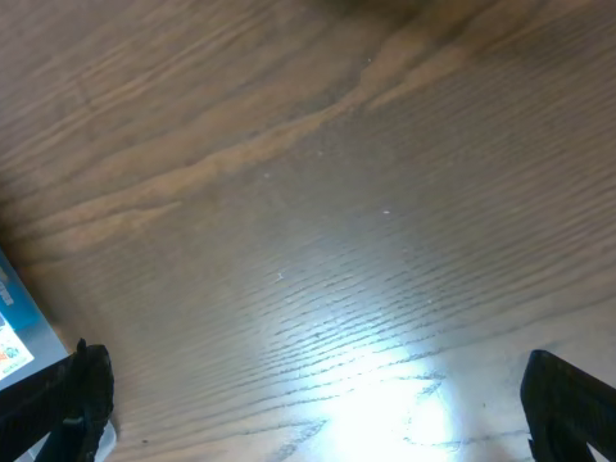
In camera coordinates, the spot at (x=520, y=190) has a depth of 0.247 meters.
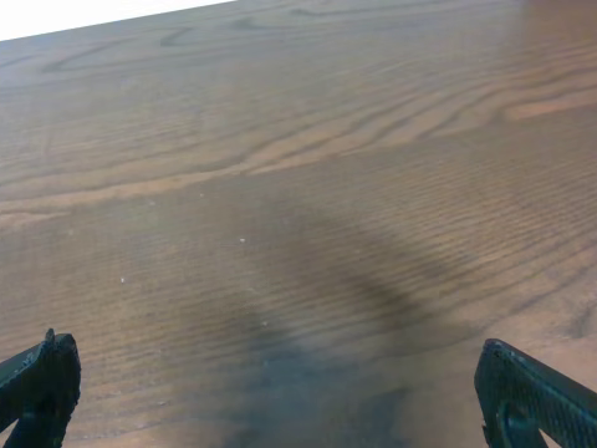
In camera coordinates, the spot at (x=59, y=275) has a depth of 0.260 meters.
